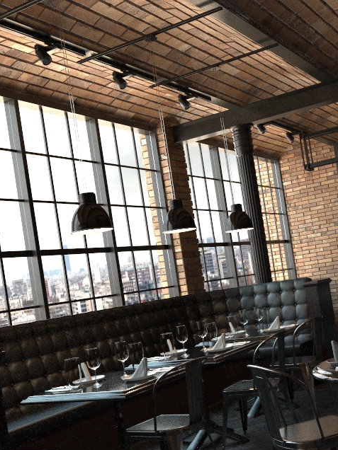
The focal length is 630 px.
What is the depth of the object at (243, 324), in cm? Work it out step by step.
Endpoints: (241, 309), (246, 336)
True size ≈ 26.4 cm
Size in pixels = √((246 − 241)² + (336 − 309)²) = 27 px
Distance from the camera = focal length × true size ÷ size in pixels = 630 × 26.4 ÷ 27 = 616.0 cm
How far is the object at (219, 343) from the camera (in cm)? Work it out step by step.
Endpoints: (207, 352), (225, 334)
True size ≈ 21.6 cm
Size in pixels = √((225 − 207)² + (352 − 334)²) = 25 px
Distance from the camera = focal length × true size ÷ size in pixels = 630 × 21.6 ÷ 25 = 544.3 cm
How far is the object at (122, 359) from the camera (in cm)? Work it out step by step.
Endpoints: (120, 341), (125, 375)
True size ≈ 23.9 cm
Size in pixels = √((125 − 120)² + (375 − 341)²) = 34 px
Distance from the camera = focal length × true size ÷ size in pixels = 630 × 23.9 ÷ 34 = 442.9 cm
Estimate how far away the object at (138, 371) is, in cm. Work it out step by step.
Endpoints: (122, 379), (146, 357)
True size ≈ 21.6 cm
Size in pixels = √((146 − 122)² + (379 − 357)²) = 33 px
Distance from the camera = focal length × true size ÷ size in pixels = 630 × 21.6 ÷ 33 = 412.4 cm
